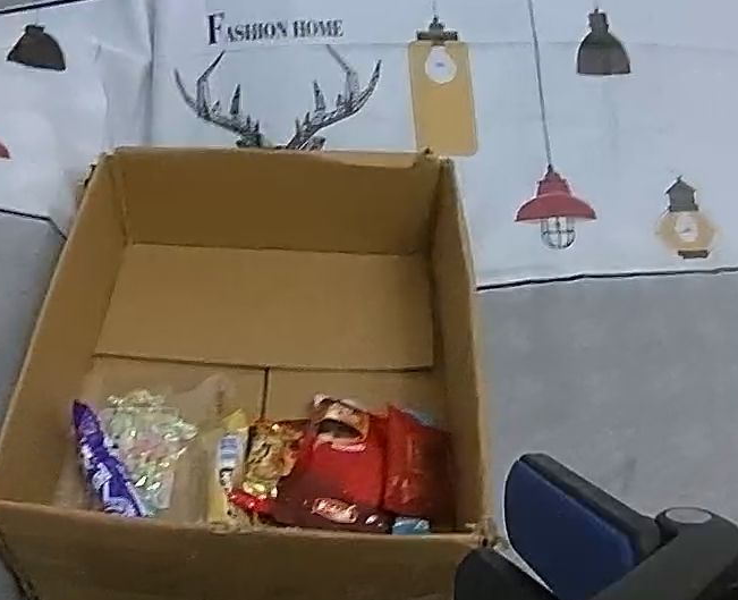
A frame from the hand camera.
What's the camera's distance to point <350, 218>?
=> around 70.7 cm
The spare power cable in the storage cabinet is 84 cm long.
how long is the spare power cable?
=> 84 cm
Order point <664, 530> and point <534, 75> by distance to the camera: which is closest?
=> point <664, 530>
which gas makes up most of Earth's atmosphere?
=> Nitrogen
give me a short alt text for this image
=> Colorful wrapped items sit in an open carton as a robot gripper waits beside it.
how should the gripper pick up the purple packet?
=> Gently, pinching it across its narrow width
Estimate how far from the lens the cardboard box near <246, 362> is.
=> around 64.8 cm
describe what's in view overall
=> An open cardboard box holds a handful of shiny packages, including red, gold, purple and clear ones, gathered along its near side. Behind it is a pale printed covering with lamps, antlers and the words "Fashion Home". Part of a black and blue gripper shows at the lower right.
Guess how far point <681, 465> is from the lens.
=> around 61.5 cm
